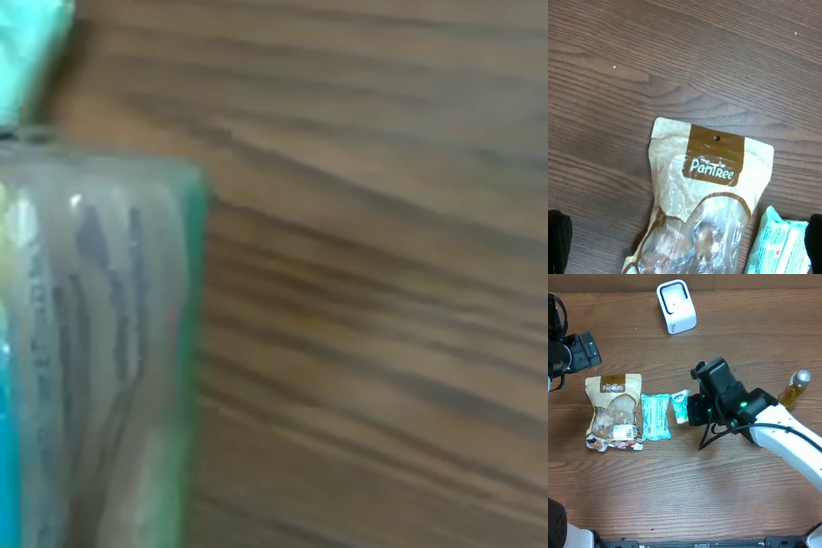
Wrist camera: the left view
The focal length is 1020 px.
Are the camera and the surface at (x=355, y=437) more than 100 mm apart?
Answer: yes
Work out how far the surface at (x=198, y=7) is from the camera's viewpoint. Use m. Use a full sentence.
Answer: The surface at (x=198, y=7) lies at roughly 0.208 m from the camera.
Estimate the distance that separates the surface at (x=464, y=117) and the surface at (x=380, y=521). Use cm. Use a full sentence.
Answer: The vector from the surface at (x=464, y=117) to the surface at (x=380, y=521) has a length of 7.7 cm.
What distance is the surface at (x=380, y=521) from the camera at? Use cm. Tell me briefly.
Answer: The depth of the surface at (x=380, y=521) is 20.0 cm.
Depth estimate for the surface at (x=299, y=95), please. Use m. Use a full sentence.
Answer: The surface at (x=299, y=95) lies at roughly 0.205 m from the camera.
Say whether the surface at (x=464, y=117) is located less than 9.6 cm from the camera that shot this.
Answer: no
